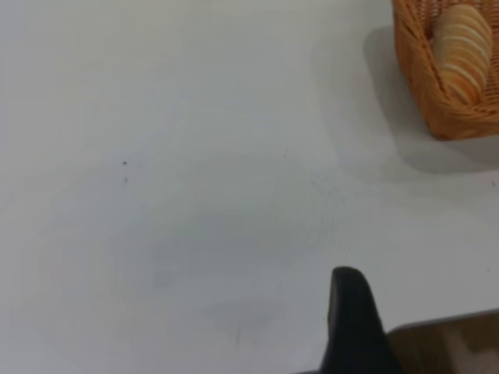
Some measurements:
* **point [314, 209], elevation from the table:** 0 inches
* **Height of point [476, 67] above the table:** 3 inches
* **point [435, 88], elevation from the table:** 4 inches
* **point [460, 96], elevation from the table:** 3 inches
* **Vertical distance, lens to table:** 17 inches
